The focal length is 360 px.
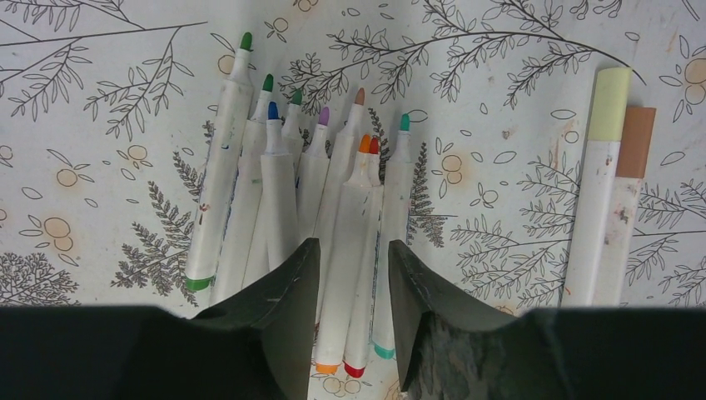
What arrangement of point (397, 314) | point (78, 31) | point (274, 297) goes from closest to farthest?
point (274, 297)
point (397, 314)
point (78, 31)

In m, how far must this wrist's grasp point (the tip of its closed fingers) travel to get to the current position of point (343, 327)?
0.04

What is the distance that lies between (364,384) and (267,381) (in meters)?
0.13

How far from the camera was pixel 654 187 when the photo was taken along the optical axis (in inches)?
6.65

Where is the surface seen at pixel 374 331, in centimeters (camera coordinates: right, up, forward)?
(0.8, -6.1, 17.2)

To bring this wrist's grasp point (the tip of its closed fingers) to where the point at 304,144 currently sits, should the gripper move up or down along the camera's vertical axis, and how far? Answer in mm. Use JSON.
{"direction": "up", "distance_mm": 44}

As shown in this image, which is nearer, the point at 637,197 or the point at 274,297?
the point at 274,297

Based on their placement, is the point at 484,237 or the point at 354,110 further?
the point at 484,237

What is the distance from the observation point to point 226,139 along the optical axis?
0.482ft

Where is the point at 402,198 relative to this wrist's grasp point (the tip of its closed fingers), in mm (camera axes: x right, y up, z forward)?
(20, 21, 4)

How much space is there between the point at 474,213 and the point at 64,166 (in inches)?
7.30

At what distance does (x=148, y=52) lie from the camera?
0.15 m

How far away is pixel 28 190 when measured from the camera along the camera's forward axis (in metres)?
0.16

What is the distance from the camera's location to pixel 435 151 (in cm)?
16.2

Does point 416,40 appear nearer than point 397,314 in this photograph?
No

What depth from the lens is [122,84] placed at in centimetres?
15.2

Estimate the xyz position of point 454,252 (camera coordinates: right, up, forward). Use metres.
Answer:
(0.047, -0.023, 0.171)

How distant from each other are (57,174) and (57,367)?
0.17 m

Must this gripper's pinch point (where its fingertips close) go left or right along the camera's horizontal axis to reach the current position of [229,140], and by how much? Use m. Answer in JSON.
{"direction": "left", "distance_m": 0.051}

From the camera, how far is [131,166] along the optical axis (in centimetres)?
15.8

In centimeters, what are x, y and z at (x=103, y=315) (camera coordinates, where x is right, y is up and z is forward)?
(-2.4, -1.1, 3.4)

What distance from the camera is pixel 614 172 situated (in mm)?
154

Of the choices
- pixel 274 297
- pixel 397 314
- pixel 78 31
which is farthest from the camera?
pixel 78 31

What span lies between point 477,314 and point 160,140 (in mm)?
147

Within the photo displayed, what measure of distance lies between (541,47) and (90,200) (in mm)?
211

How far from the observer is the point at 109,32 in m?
0.15

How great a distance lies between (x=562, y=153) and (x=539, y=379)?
156 millimetres
